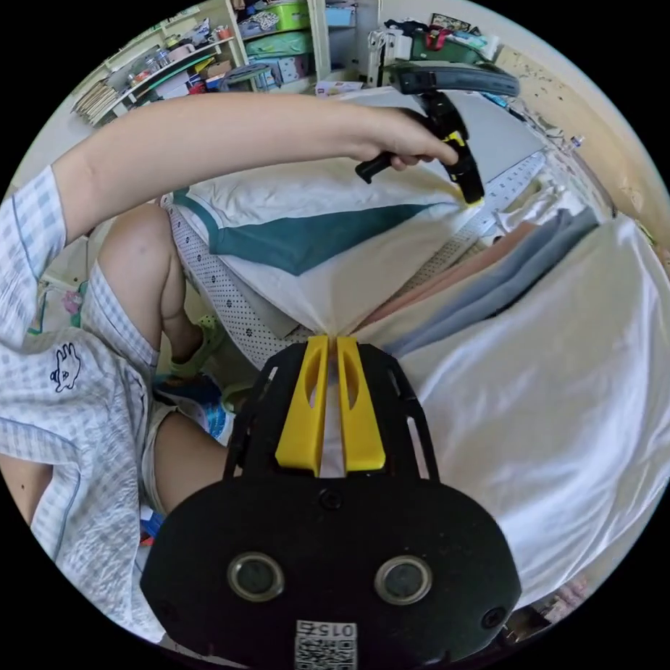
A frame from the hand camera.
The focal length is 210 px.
Query: Give me the range from the camera to the surface at (435,189). Use millimetres.
Result: 333 mm.
Query: Let me know the depth of the surface at (240,222). Use millimetres.
Result: 313 mm.
Query: Say how far the surface at (229,313) is from the surface at (435,189). Use millimetres.
Result: 465 mm.
Query: In the actual world, the surface at (289,271) is how far from the surface at (240,222) (millimetres)?
Result: 142 mm.
Query: How far does the camera sit from the surface at (289,271) (millimetres)?
Result: 306 mm.
Query: The surface at (216,334) nearer to the lens than the surface at (229,313)? True or false?
Result: False.
